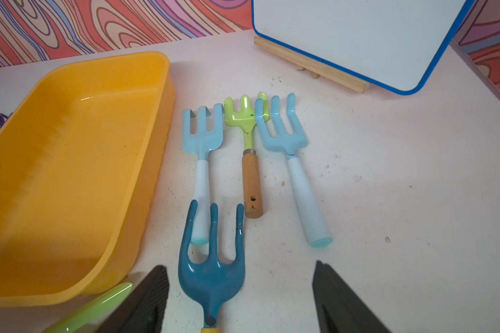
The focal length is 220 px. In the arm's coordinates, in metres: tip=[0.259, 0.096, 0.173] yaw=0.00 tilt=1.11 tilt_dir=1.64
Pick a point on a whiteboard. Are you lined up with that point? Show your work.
Whiteboard: pixel (371, 13)
Spot straight below the gripper: (266, 306)
Gap right in the picture ≈ 0.147 m
Gap up in the picture ≈ 0.270 m
Picture right, in the arm's axes = (cos(yaw), sin(yaw)) = (cos(0.00), sin(0.00)) = (1.000, 0.000)
Picture up, in the arm's axes = (-sin(yaw), cos(yaw)) = (0.000, 1.000)
Move = gap right * picture right + gap up * picture up = 0.147 * (1.000, 0.000) + 0.270 * (0.000, 1.000) = (0.147, 0.270) m
Goal = tip + move = (0.259, 0.096) + (0.147, 0.270) = (0.406, 0.366) m
Length of the move = sqrt(0.147^2 + 0.270^2) = 0.307 m
Lined up (within 0.02 m)? 0.307 >= 0.02, so no
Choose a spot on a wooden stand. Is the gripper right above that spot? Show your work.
Wooden stand: pixel (305, 63)
Spot straight below the gripper: (266, 306)
Gap right in the picture ≈ 0.082 m
Gap up in the picture ≈ 0.308 m
Picture right, in the arm's axes = (cos(yaw), sin(yaw)) = (cos(0.00), sin(0.00)) = (1.000, 0.000)
Picture up, in the arm's axes = (-sin(yaw), cos(yaw)) = (0.000, 1.000)
Move = gap right * picture right + gap up * picture up = 0.082 * (1.000, 0.000) + 0.308 * (0.000, 1.000) = (0.082, 0.308) m
Goal = tip + move = (0.259, 0.096) + (0.082, 0.308) = (0.341, 0.404) m
Length of the move = sqrt(0.082^2 + 0.308^2) = 0.319 m
Lined up (within 0.02 m)? 0.319 >= 0.02, so no
